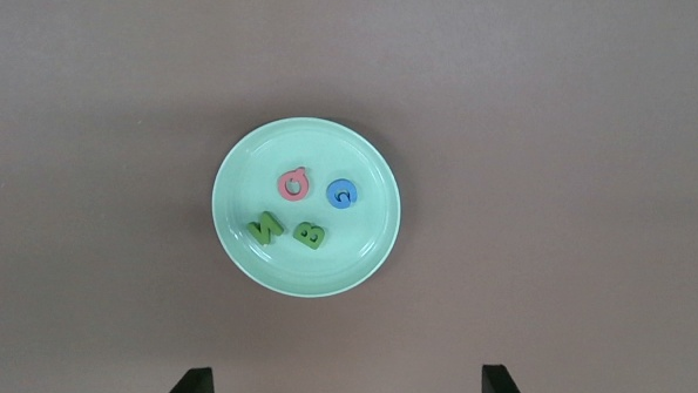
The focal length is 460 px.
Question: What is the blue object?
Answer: It is a toy letter G.

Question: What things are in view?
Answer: A plate, four toy letters and gripper tips

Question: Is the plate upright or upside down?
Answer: Upright

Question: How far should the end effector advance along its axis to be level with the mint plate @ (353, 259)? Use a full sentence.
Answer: To be level with the mint plate @ (353, 259), the gripper must still advance 13.7 inches.

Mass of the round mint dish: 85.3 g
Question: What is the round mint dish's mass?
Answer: The round mint dish has a mass of 85.3 g.

